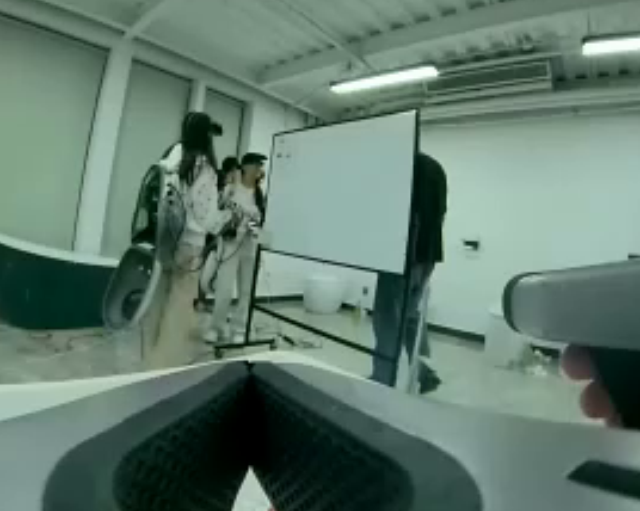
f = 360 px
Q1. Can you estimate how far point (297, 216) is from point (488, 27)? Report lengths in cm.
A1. 339.4 centimeters.

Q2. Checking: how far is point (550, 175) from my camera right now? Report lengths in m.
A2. 4.902 meters.

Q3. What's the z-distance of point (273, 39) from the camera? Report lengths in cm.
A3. 462.9 centimeters.

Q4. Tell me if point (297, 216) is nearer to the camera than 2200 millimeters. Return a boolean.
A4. False

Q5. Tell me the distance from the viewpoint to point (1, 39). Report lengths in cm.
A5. 280.8 centimeters.

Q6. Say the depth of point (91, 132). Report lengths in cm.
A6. 407.9 centimeters.

